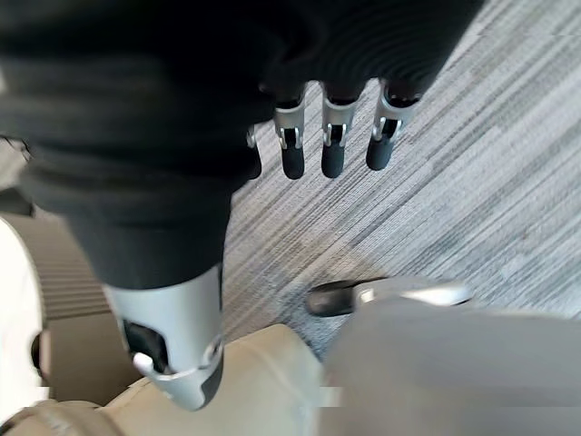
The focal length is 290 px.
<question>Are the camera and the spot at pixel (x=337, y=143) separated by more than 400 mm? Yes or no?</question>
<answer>no</answer>
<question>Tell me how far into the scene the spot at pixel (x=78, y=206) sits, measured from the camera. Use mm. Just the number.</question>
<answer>50</answer>
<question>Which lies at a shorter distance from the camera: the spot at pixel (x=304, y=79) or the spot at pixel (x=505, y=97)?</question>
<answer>spot at pixel (x=304, y=79)</answer>
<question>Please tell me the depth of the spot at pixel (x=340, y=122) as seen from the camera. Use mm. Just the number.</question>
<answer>144</answer>
